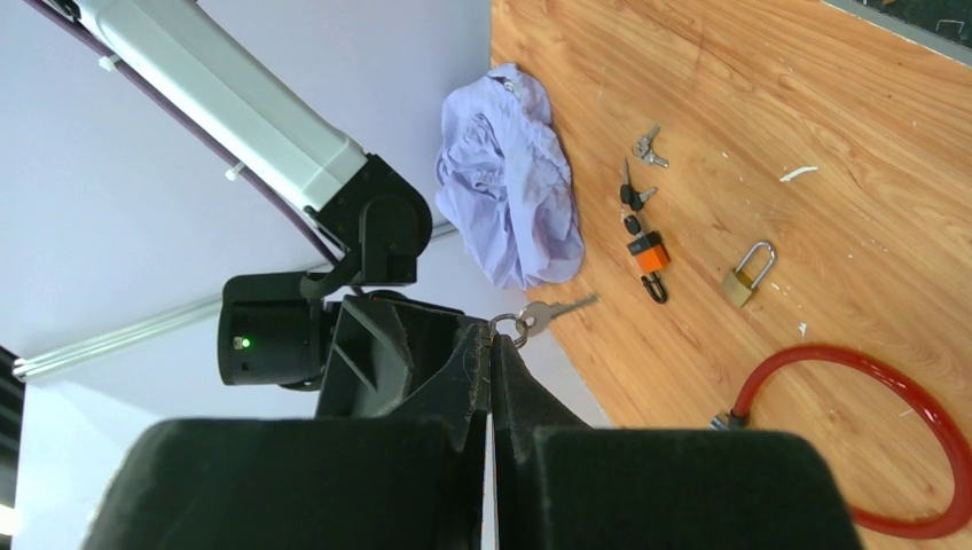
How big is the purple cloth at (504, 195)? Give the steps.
Actual size ≈ 36.3 cm
Edge pixels: (481, 80), (524, 288)
Size in the image = √((524 − 481)² + (288 − 80)²) = 212 px
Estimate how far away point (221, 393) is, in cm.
91.8
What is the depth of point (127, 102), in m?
0.701
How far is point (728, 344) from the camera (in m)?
0.522
